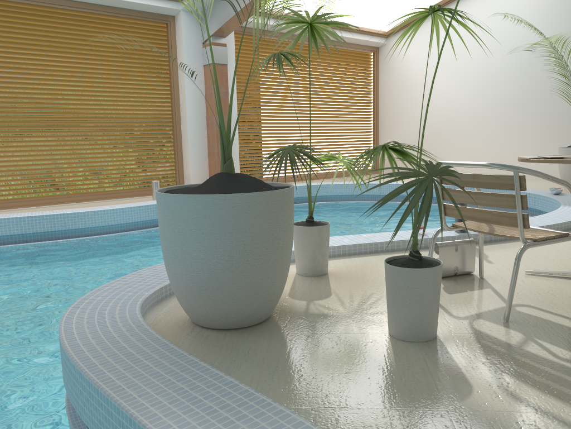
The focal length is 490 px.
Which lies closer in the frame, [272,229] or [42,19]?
[272,229]

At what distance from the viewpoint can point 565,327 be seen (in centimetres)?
221

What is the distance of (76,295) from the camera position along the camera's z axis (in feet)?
12.4

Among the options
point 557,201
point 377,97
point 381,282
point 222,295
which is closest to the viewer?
point 222,295

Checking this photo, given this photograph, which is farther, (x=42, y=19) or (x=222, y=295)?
(x=42, y=19)

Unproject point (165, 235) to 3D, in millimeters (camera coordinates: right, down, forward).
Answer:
(-540, 94, 2220)

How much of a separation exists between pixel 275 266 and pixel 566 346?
1249mm

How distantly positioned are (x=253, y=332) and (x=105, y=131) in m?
6.73

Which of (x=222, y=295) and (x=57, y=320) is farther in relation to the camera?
(x=57, y=320)

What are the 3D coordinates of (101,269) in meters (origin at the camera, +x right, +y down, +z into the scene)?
(-1.68, 0.50, 4.53)

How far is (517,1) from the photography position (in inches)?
363

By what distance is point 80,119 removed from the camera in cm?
784

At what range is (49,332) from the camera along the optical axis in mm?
3026

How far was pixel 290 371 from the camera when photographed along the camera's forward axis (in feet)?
6.12

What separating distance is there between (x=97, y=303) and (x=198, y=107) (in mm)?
6557

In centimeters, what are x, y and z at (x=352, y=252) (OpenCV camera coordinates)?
(51, 28, 372)

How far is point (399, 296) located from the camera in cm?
209

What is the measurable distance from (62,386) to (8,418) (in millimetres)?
290

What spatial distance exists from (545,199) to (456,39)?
5.16 meters

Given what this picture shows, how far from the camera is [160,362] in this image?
1.78 metres

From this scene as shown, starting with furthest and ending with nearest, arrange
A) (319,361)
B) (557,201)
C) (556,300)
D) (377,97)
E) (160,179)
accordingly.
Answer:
1. (377,97)
2. (160,179)
3. (557,201)
4. (556,300)
5. (319,361)

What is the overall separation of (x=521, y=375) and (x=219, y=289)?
122cm

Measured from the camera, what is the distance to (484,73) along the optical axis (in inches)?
388
